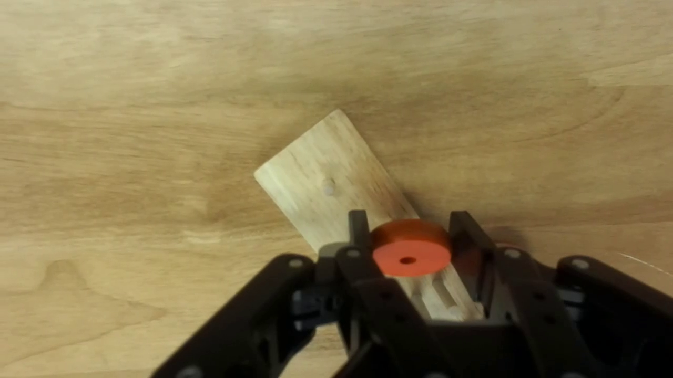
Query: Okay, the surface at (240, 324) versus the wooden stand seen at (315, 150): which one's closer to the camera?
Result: the surface at (240, 324)
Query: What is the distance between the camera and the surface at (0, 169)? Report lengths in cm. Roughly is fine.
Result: around 19 cm
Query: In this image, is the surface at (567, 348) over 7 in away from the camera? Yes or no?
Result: no
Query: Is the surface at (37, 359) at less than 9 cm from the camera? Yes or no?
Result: no
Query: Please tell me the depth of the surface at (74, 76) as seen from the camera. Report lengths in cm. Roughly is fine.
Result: around 18 cm
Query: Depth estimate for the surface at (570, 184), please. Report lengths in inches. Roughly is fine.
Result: around 8 in
